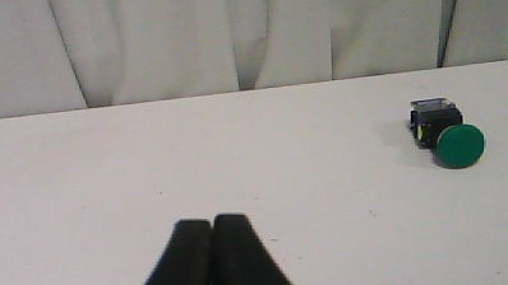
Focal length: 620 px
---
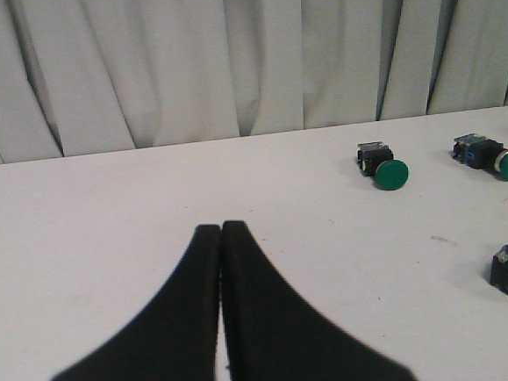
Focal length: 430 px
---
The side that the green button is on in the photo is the right.
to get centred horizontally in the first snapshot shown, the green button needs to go left.
